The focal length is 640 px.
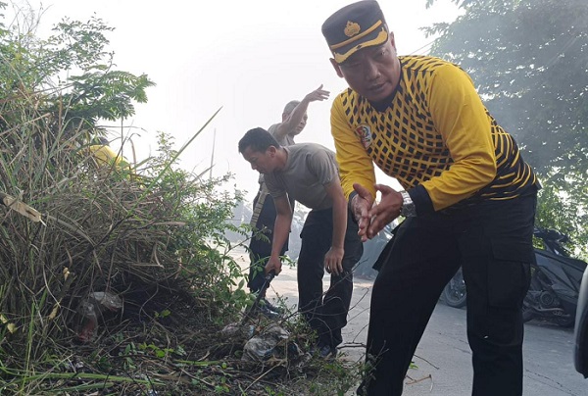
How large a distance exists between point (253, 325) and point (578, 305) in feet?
5.79

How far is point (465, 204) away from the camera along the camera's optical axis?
2.63 m

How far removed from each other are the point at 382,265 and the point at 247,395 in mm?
884

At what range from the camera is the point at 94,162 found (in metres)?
3.86

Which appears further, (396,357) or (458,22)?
(458,22)

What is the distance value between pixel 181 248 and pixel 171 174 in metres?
0.48

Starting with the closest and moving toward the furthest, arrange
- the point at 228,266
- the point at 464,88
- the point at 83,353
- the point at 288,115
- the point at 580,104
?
the point at 464,88 → the point at 83,353 → the point at 228,266 → the point at 288,115 → the point at 580,104

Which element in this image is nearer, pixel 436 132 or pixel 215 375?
pixel 436 132

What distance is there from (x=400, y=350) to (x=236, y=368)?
0.99 m

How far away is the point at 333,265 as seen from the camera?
14.3 feet

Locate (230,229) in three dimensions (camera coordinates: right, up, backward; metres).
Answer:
(-0.44, -0.22, -4.41)

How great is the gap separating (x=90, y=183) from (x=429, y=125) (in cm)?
195

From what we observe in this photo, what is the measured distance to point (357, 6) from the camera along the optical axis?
8.66 ft

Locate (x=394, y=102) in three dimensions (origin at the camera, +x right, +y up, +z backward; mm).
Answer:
(421, 401, -2676)

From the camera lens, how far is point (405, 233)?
2859 mm

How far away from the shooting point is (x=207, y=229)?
4.34 metres

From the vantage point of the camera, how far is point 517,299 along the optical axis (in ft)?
8.07

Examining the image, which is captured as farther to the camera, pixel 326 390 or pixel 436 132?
pixel 326 390

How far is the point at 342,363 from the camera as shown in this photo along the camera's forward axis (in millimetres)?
3834

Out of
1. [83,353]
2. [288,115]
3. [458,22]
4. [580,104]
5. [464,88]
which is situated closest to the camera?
[464,88]

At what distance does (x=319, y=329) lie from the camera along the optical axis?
4.29 meters

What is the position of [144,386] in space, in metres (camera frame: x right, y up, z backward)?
(-0.64, -0.81, -2.72)

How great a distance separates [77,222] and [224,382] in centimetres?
112
